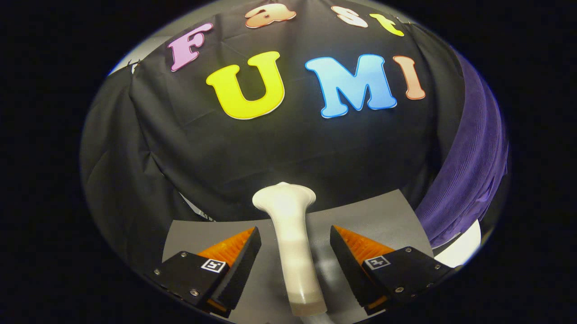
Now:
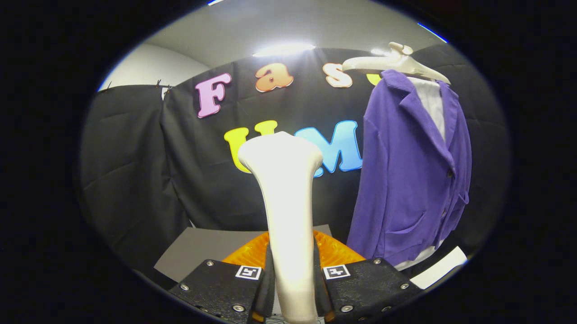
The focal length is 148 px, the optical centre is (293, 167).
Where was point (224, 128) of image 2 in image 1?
[205, 72]
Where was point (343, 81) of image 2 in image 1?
[358, 21]
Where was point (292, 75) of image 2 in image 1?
[294, 11]
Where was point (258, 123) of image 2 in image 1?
[253, 57]
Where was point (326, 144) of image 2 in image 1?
[349, 76]
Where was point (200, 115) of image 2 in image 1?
[173, 68]
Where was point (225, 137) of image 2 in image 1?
[208, 81]
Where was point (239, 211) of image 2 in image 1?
[241, 175]
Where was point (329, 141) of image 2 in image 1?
[352, 73]
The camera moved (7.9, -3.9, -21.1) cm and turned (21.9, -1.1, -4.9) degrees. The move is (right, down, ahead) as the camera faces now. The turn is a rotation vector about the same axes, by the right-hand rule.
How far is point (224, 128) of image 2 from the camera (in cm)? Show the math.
Same point in image 1: (205, 72)
Lens distortion: too large to triangulate
Estimated depth ≈ 75.3 cm
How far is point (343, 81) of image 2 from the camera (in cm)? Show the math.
Same point in image 1: (358, 21)
Lens distortion: too large to triangulate
Estimated depth ≈ 73.6 cm
